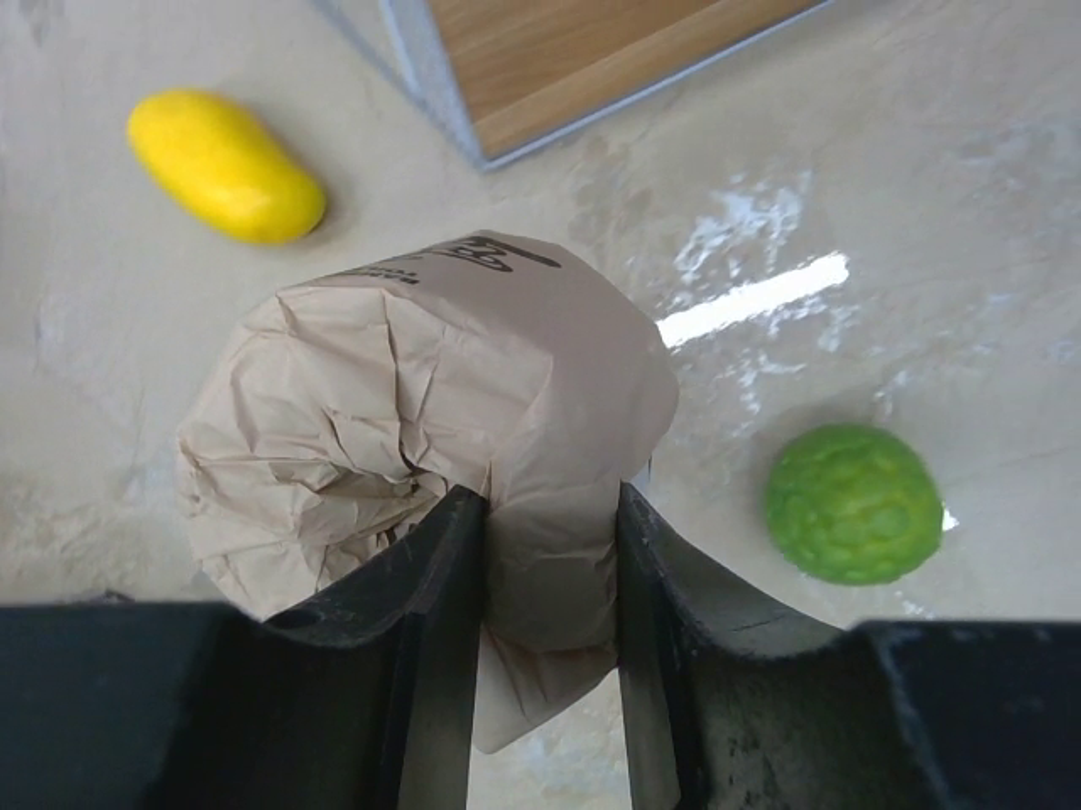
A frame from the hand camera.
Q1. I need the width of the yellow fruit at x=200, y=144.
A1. 6.0 cm

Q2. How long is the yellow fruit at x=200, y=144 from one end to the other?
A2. 10.6 cm

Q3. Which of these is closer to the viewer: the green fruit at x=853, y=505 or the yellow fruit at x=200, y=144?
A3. the green fruit

